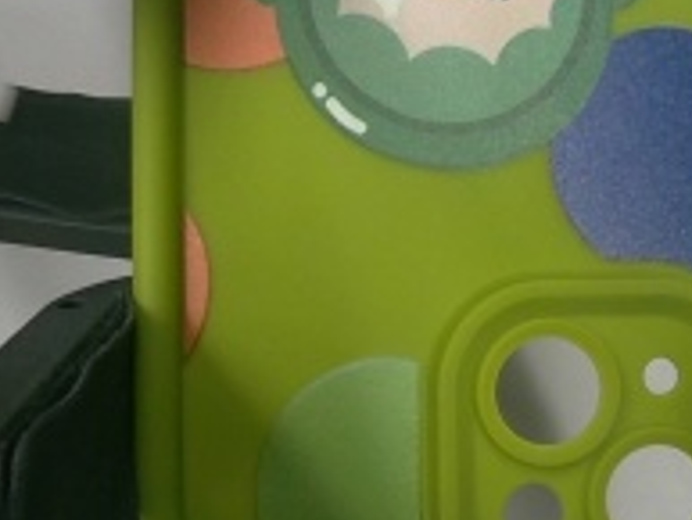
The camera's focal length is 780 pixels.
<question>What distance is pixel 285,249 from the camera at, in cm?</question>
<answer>8.2</answer>
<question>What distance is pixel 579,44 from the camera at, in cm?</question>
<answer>8.1</answer>
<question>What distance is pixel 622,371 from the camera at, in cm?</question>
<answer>8.1</answer>
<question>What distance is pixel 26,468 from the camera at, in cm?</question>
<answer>6.1</answer>
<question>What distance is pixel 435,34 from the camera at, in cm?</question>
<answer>8.2</answer>
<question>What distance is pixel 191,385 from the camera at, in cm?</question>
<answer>8.2</answer>
